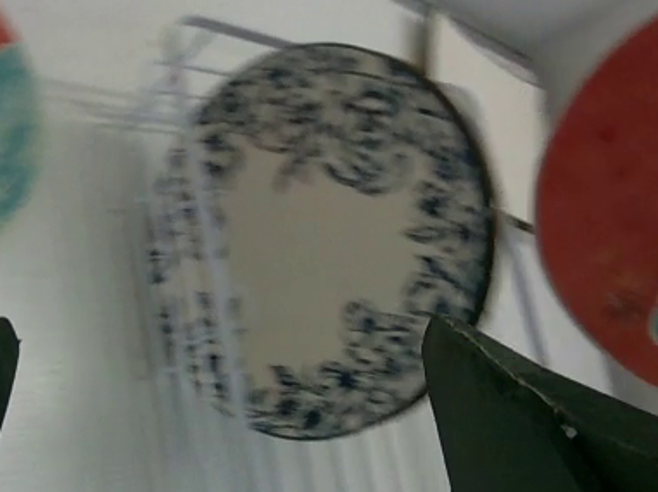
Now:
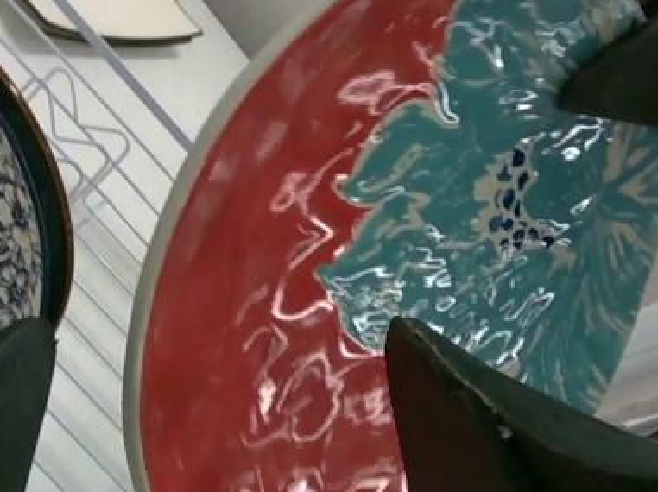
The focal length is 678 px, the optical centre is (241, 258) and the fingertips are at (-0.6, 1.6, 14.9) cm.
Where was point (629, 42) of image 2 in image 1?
out of view
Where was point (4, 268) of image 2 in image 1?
[393, 342]
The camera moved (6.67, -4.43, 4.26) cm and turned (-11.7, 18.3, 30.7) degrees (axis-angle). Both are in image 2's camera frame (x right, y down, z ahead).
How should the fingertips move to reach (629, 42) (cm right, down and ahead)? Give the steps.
Match in image 1: out of view, so can't triangulate
Depth ≈ 19.4 cm
Right of the camera ≈ 11.3 cm
Down from the camera ≈ -6.3 cm
Offset = (right, down, depth) − fingertips = (11.3, -6.3, 19.4) − (-0.6, 1.6, 14.9) = (11.9, -7.9, 4.5) cm
Would closing now pinch that exact spot? no
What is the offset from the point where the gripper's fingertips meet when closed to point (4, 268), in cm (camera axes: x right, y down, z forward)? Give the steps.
Match in image 1: (393, 342)
Lens distortion: small
Without the rotation = (393, 342) rotated by (11.7, -18.3, -30.7) degrees = (168, 177)
Shift in x = 168 − 4 = 164 px
Pixels from centre = 168 − 241 = -73 px
Depth = (focal length × move right − pixels from centre × move ahead) / shift = (678 × 6.67 − (-73) × 4.26) / 164 = (4522.26 − (-310.98)) / 164 = 4833.24 / 164 = 29.5 cm
Right of the camera = (x − centre x) × depth / focal length = (4 − 241) × 29.5 / 678 = -10.3 cm
Down from the camera = (y − centre y) × depth / focal length = (268 − 258) × 29.5 / 678 = 0.4 cm
Offset = (right, down, depth) − fingertips = (-10.3, 0.4, 29.5) − (-0.6, 1.6, 14.9) = (-9.7, -1.2, 14.6) cm
Would closing now pinch that exact spot? no
